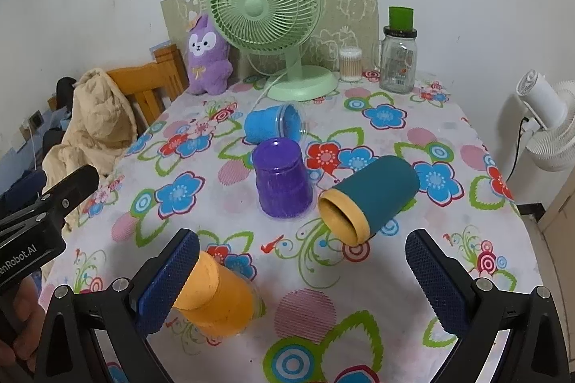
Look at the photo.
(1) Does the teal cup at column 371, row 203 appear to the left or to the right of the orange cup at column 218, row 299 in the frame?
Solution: Right.
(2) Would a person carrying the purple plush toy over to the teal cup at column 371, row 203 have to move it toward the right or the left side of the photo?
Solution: Right.
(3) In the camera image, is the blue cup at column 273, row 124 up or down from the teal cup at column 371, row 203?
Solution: Up.
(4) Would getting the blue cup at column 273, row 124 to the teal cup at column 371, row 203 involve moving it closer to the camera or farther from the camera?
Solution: Closer.
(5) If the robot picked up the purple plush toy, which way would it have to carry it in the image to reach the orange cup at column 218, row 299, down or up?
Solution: Down.
